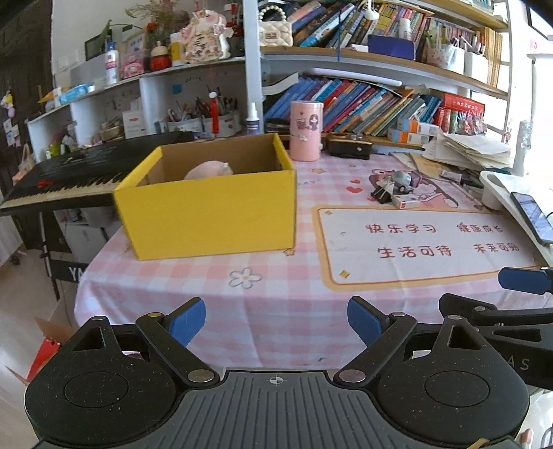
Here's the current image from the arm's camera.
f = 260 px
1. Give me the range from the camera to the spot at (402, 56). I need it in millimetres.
Roughly 571 millimetres from the viewpoint.
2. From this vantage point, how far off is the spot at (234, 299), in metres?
I'd say 0.295 metres.
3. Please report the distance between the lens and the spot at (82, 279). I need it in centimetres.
31.3 centimetres, roughly.
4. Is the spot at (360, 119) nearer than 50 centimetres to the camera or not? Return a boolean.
False
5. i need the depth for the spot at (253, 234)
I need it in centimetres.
The camera is 34.0 centimetres from the spot at (253, 234).
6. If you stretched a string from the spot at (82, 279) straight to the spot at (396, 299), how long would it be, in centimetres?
Approximately 44.6 centimetres.
